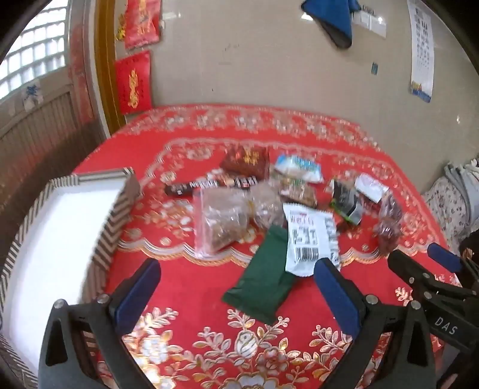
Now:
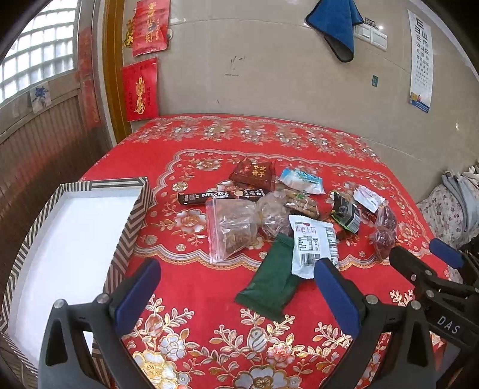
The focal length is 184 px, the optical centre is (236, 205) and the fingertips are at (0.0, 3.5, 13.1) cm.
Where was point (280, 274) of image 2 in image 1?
[273, 271]
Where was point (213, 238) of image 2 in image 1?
[200, 230]
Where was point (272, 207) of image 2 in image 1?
[265, 196]
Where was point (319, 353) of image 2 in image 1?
[316, 360]
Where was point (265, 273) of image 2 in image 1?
[256, 269]
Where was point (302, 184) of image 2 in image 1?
[299, 172]
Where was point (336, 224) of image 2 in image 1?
[337, 214]
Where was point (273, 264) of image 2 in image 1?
[265, 259]
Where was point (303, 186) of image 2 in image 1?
[300, 174]
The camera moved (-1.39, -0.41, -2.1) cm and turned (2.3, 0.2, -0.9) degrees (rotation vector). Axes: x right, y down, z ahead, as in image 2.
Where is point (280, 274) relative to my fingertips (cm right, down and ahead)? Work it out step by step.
In image 1: (273, 271)
Lens distortion: small
Without the rotation = (273, 271) rotated by (-2.3, -0.2, 0.9) degrees = (272, 280)
Disparity in x = 272 - 280 = -8 px, too small to triangulate
Depth ≈ 18.1 cm
Right of the camera ≈ 4.6 cm
Down from the camera ≈ 7.3 cm
From the fingertips = (right, down, depth) - fingertips = (4.6, 7.3, 18.1) - (0.0, 3.5, 13.1) = (4.6, 3.8, 5.0) cm
Between the fingers? no
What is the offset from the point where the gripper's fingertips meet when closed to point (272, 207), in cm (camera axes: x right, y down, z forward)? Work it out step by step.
In image 1: (265, 196)
Lens distortion: small
Without the rotation = (265, 196) rotated by (-2.3, -0.2, 0.9) degrees = (264, 204)
Disparity in x = 264 - 272 = -8 px, too small to triangulate
Depth ≈ 23.1 cm
Right of the camera = (x - centre x) * depth / focal length = (272 - 236) * 23.1 / 184 = 4.5 cm
Down from the camera = (y - centre y) * depth / focal length = (207 - 205) * 23.1 / 184 = 0.3 cm
From the fingertips = (right, down, depth) - fingertips = (4.5, 0.3, 23.1) - (0.0, 3.5, 13.1) = (4.5, -3.2, 10.0) cm
Between the fingers? no
